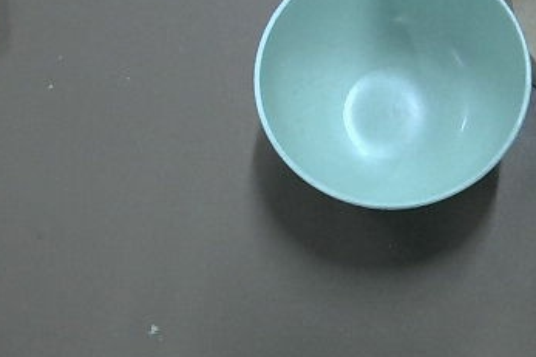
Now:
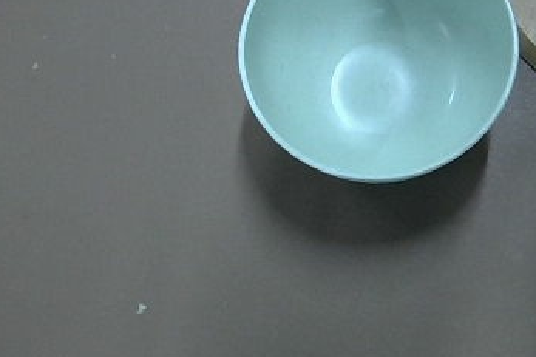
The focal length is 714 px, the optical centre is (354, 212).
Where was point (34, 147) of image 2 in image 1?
[49, 167]
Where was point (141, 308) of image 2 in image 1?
[153, 330]
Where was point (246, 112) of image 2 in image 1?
[259, 135]
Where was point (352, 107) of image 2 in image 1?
[365, 132]
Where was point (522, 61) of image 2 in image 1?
[534, 89]
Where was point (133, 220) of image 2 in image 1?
[146, 241]
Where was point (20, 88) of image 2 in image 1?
[35, 109]
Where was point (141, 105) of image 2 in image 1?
[155, 127]
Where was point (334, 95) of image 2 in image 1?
[346, 120]
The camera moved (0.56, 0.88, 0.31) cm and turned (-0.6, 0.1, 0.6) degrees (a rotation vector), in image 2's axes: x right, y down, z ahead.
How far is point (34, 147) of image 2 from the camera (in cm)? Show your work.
Same point in image 1: (49, 167)
Lens distortion: small
Corrected for the turn = (49, 167) rotated by (0.6, -0.1, -0.6) degrees = (47, 163)
Disparity in y = 163 − 147 = 16 px
Pixels from centre = 163 − 212 = -49 px
Depth = (focal length × move down − pixels from centre × move ahead) ÷ disparity = (714 × 0.88 − (-49) × 0.31) ÷ 16 = (628.32 − (-15.19)) ÷ 16 = 643.51 ÷ 16 = 40.2 cm
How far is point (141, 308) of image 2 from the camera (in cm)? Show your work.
Same point in image 1: (153, 330)
Lens distortion: small
Corrected for the turn = (153, 330) rotated by (0.6, -0.1, -0.6) degrees = (153, 324)
Disparity in y = 324 − 308 = 16 px
Pixels from centre = 324 − 212 = 112 px
Depth = (focal length × move down − pixels from centre × move ahead) ÷ disparity = (714 × 0.88 − 112 × 0.31) ÷ 16 = (628.32 − 34.72) ÷ 16 = 593.6 ÷ 16 = 37.1 cm
